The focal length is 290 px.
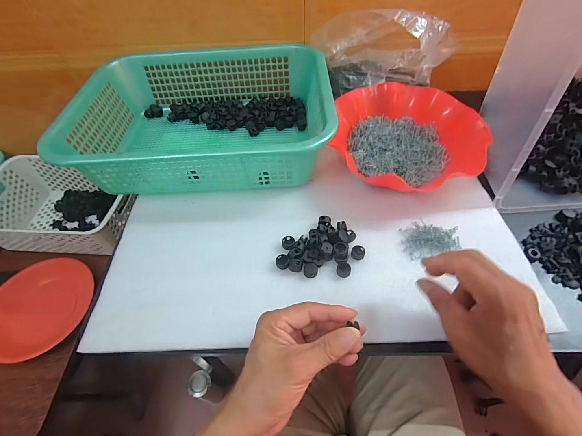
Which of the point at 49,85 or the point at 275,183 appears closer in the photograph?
the point at 275,183

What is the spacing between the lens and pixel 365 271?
0.36 meters

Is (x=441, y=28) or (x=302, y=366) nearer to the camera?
(x=302, y=366)

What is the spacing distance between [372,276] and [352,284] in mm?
27

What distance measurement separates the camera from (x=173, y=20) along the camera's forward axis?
1.678 ft

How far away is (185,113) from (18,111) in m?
1.00

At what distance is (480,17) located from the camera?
49.4cm

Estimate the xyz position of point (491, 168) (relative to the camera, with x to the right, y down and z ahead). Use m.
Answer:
(0.292, -0.072, 0.428)

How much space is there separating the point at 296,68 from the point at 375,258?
38.2 cm

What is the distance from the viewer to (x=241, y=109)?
1.817ft

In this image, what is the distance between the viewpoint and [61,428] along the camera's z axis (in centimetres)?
77.9

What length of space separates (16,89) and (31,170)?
0.61 meters

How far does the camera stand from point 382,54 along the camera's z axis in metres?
0.46

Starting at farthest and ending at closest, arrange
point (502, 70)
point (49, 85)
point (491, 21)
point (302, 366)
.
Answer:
point (49, 85) > point (491, 21) > point (502, 70) > point (302, 366)

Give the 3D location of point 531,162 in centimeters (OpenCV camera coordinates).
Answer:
(35.7, -8.3, 43.6)

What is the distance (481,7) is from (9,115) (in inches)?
58.03

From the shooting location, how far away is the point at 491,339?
0.23m

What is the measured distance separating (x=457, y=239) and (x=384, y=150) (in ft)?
0.55

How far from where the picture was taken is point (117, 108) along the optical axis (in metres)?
0.53

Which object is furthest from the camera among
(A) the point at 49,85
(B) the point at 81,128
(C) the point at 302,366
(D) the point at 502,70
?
(A) the point at 49,85

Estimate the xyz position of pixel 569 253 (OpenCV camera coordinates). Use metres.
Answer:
(0.344, 0.044, 0.363)

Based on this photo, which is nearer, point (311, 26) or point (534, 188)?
point (534, 188)

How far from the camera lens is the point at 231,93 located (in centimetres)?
58.9
